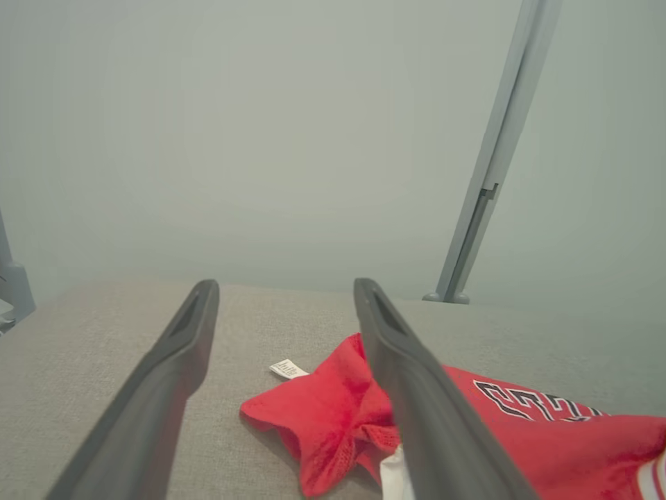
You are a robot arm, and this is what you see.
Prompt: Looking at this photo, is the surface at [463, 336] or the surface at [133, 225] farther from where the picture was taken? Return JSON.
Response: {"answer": "surface at [133, 225]"}

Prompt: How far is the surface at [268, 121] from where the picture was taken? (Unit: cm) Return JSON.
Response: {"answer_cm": 64.0}

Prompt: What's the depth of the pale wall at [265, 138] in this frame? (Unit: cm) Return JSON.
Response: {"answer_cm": 65.1}

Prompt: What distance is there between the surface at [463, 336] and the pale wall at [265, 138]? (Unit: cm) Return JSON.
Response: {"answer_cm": 48.3}

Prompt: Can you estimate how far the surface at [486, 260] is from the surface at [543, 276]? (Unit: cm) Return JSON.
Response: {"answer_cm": 15.1}

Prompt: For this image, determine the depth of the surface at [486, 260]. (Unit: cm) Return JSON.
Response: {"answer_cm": 82.6}

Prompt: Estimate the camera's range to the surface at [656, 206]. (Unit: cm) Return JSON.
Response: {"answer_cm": 80.7}

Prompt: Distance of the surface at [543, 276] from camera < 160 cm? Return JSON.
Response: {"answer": true}

